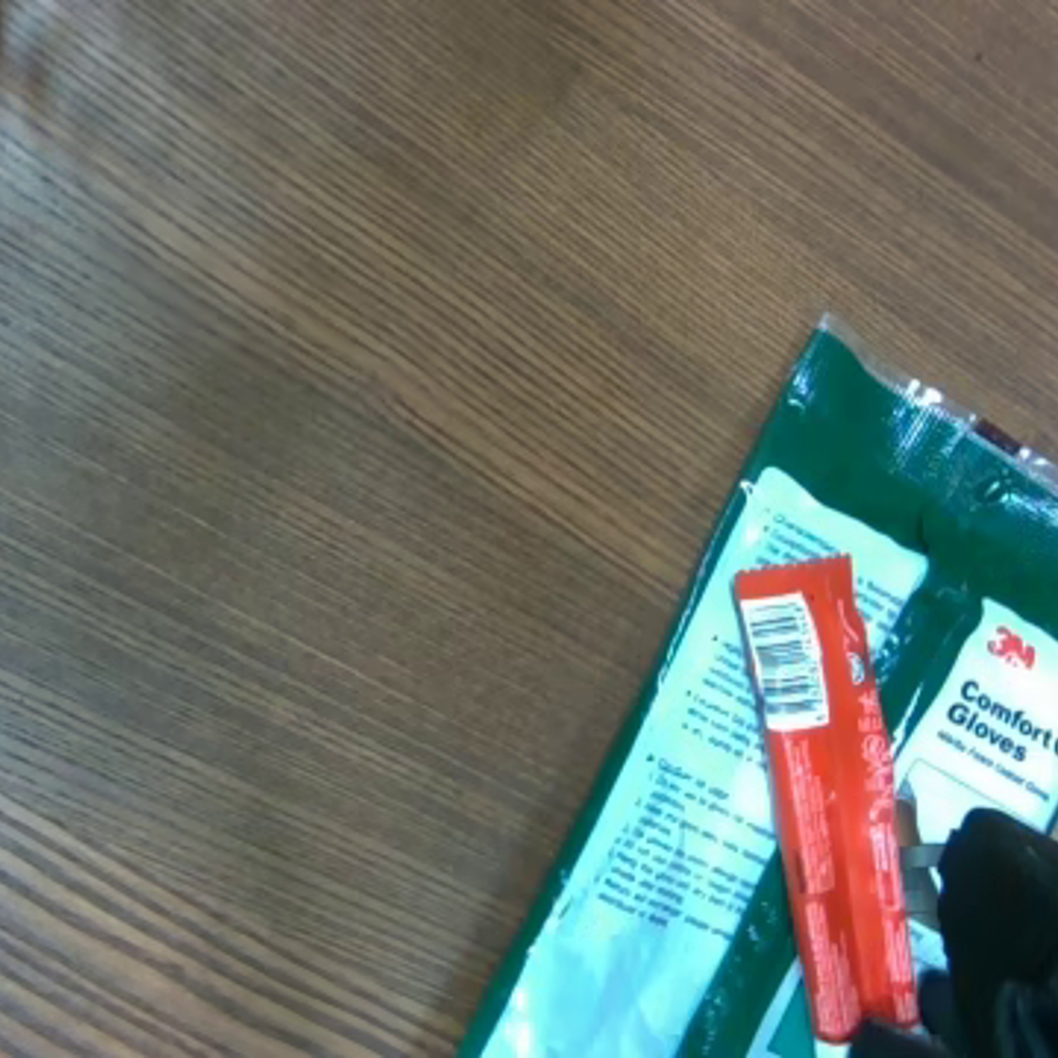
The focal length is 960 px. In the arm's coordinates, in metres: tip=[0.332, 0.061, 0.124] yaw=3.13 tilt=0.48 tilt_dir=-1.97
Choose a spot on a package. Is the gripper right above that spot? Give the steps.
Package: at (1012, 577)
Spot straight below the gripper: (339, 663)
Error right in the image ≈ 0.183 m
Error up in the image ≈ 0.021 m
Image right, in the arm's axes = (cos(yaw), sin(yaw)) = (cos(3.13), sin(3.13)) = (-1.000, 0.012)
Image up, in the arm's axes = (-sin(yaw), cos(yaw)) = (-0.012, -1.000)
Move = error right · image right + error up · image up = 0.183 · (-1.000, 0.012) + 0.021 · (-0.012, -1.000) = (-0.183, -0.019) m
Goal = tip + move = (0.332, 0.061) + (-0.183, -0.019) = (0.149, 0.042) m
Length of the move = √((-0.183)² + (-0.019)²) = 0.184 m
Lined up (within 0.02 m)? 0.184 ≥ 0.02, so no
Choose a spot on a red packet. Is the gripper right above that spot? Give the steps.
Red packet: at (800, 627)
Spot straight below the gripper: (339, 663)
Error right in the image ≈ 0.114 m
Error up in the image ≈ 0.009 m
Image right, in the arm's axes = (cos(yaw), sin(yaw)) = (cos(3.13), sin(3.13)) = (-1.000, 0.012)
Image up, in the arm's axes = (-sin(yaw), cos(yaw)) = (-0.012, -1.000)
Move = error right · image right + error up · image up = 0.114 · (-1.000, 0.012) + 0.009 · (-0.012, -1.000) = (-0.114, -0.008) m
Goal = tip + move = (0.332, 0.061) + (-0.114, -0.008) = (0.218, 0.053) m
Length of the move = √((-0.114)² + (-0.008)²) = 0.114 m
Lined up (within 0.02 m)? 0.114 ≥ 0.02, so no
